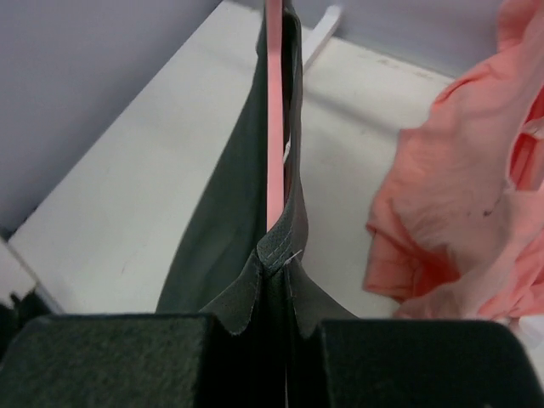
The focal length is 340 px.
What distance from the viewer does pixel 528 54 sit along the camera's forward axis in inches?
15.43

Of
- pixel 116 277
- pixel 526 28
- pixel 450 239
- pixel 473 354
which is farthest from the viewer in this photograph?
pixel 116 277

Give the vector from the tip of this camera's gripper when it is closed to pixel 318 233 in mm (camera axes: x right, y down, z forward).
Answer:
(62, 19, 363)

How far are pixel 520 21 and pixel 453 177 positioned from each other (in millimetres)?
256

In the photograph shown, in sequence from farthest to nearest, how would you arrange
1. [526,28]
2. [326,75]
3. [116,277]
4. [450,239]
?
[326,75]
[116,277]
[526,28]
[450,239]

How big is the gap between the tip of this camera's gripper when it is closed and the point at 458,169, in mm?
307

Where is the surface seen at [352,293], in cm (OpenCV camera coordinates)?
(10.3, 11.8, 46.8)

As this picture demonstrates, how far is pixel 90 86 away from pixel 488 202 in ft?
2.41

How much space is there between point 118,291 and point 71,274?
0.357 ft

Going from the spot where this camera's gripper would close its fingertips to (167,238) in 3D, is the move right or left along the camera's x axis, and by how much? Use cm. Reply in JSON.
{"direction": "left", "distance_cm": 19.0}

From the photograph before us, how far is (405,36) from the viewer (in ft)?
1.93

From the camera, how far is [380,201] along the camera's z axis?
49.3cm

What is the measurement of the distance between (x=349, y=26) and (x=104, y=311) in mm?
684

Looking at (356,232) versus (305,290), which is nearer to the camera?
(305,290)

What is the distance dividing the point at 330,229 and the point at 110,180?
437mm

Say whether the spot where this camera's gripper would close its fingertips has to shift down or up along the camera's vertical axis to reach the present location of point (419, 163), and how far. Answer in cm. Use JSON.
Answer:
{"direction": "up", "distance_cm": 8.3}

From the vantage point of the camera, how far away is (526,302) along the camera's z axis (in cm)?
39.1

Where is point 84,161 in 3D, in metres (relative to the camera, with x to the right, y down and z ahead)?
(-0.401, -0.098, 0.685)

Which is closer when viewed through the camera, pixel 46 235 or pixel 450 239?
pixel 450 239

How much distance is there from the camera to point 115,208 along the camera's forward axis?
2.037 feet

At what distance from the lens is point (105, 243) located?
596mm

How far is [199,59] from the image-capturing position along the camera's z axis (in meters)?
0.72

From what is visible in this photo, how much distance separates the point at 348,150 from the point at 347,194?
78mm

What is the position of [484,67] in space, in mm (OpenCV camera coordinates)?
(297, -204, 476)

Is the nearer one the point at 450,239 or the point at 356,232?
the point at 450,239

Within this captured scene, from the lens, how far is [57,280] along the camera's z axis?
23.32 inches

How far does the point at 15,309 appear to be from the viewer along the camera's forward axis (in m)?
0.47
